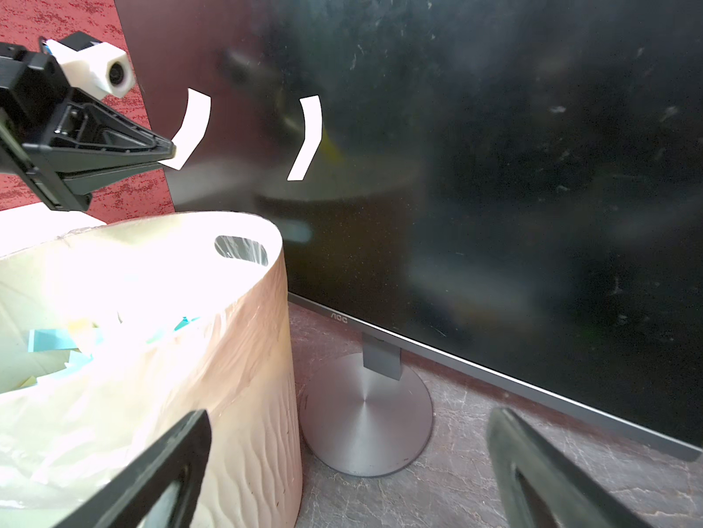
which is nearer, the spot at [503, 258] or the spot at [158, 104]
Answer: Closer: the spot at [503, 258]
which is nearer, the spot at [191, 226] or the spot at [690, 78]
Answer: Closer: the spot at [690, 78]
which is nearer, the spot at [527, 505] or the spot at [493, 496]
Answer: Closer: the spot at [527, 505]
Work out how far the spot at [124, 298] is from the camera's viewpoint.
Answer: Around 0.342 meters.
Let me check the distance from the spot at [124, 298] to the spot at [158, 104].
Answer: 0.233 meters
